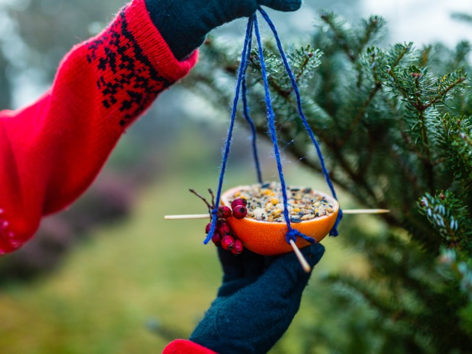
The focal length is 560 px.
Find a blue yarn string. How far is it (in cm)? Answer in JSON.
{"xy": [273, 136], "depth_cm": 40.7}
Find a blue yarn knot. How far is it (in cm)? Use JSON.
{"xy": [298, 234], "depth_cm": 41.6}
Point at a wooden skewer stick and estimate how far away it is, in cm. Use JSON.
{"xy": [344, 212], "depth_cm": 47.1}
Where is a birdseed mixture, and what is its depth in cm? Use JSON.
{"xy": [275, 206], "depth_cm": 45.7}
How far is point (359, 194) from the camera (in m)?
0.550
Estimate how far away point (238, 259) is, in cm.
49.5
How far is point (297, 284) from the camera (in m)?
0.438
